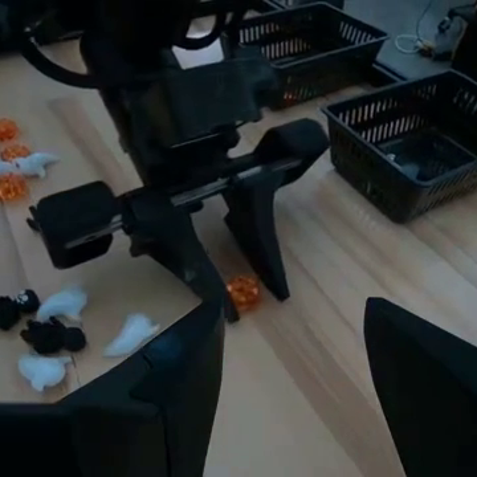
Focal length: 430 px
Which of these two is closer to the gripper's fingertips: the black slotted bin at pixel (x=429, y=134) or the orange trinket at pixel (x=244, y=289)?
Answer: orange trinket
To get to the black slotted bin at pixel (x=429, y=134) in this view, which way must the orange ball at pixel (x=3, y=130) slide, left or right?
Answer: right
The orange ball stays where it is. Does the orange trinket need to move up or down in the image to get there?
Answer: up
